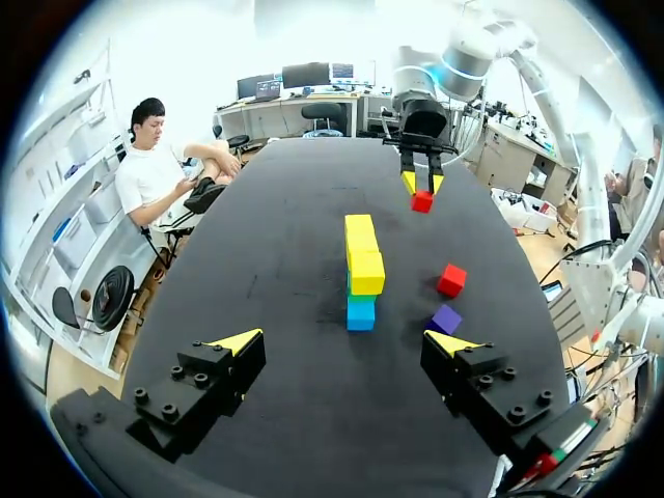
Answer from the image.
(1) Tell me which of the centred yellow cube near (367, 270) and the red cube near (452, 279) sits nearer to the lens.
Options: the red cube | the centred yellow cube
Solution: the centred yellow cube
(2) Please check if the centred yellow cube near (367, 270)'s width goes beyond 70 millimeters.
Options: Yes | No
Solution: No
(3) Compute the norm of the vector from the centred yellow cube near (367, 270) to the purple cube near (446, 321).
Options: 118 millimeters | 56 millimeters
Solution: 118 millimeters
